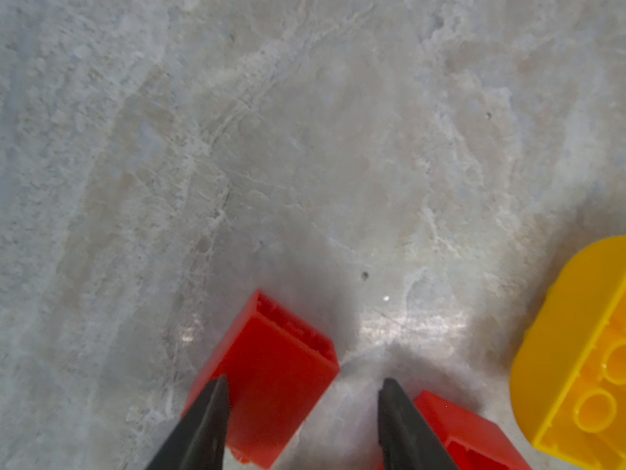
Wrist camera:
**A graduated filter darkens the photo progressively toward its bottom edge. Which of the rounded red brick at (470, 442) or the half-round yellow brick at (611, 364) gets darkened more?**
the rounded red brick

**If the image were rotated 180 degrees in its own plane, which side of the half-round yellow brick at (611, 364) would the rounded red brick at (470, 442) be on, left or right?**
right

**A bar sliding in from the left side of the image would reach which one last, the rounded red brick at (470, 442) or the half-round yellow brick at (611, 364)?**
the half-round yellow brick

**If you scatter-plot the objects' pixel coordinates on matplotlib's default y-up axes without inverting them, which of the rounded red brick at (470, 442) or the half-round yellow brick at (611, 364) is plotted higher?**
the rounded red brick

